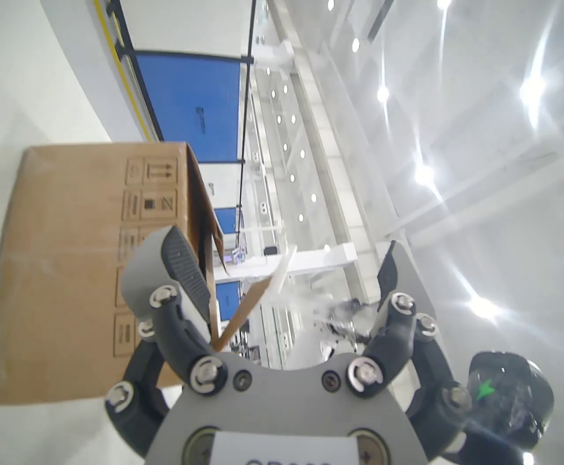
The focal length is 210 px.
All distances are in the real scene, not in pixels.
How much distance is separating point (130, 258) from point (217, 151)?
300.3 centimetres

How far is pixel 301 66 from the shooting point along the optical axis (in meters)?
5.91

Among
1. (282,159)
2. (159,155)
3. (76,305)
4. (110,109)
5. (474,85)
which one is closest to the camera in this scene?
(76,305)

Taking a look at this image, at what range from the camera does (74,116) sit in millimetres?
271

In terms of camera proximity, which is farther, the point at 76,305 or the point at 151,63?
the point at 151,63

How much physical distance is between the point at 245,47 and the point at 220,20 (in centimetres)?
27.4

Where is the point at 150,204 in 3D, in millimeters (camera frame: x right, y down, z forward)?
(-142, -29, 213)

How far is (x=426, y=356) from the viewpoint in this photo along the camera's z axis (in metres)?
0.07

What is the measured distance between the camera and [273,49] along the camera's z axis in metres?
5.63

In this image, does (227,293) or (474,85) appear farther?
(227,293)

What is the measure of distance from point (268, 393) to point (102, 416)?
0.40 metres

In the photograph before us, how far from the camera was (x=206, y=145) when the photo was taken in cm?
271.8

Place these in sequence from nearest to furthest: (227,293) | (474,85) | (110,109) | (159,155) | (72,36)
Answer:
(159,155) < (72,36) < (110,109) < (474,85) < (227,293)

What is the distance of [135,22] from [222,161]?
1672 millimetres

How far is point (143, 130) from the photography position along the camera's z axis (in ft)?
7.33

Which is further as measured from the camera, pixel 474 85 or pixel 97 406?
pixel 474 85

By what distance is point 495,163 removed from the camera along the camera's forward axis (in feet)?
10.09

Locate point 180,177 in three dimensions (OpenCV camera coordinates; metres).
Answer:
(-0.120, -0.062, 0.233)

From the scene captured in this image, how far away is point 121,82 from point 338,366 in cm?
263.9

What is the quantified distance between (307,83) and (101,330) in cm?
716.8

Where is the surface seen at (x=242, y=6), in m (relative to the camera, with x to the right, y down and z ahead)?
(-0.365, -1.784, 1.541)

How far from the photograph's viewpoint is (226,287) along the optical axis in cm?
593.8

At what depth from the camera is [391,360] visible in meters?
0.06
